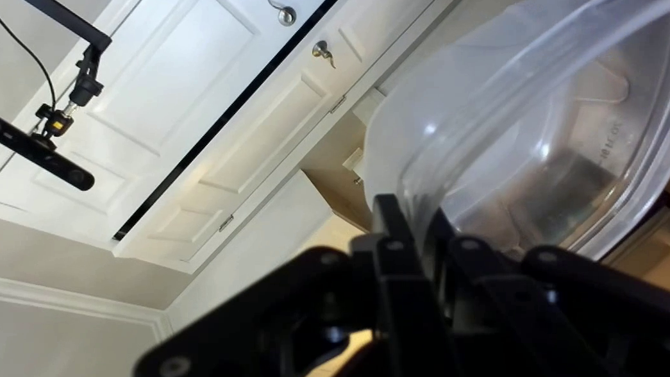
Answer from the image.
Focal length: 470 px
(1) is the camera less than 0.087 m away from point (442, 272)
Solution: no
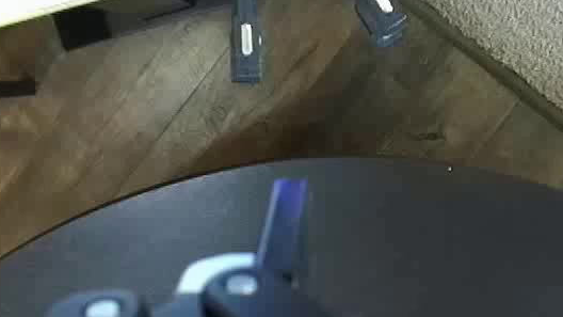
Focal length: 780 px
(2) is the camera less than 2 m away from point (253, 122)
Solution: yes
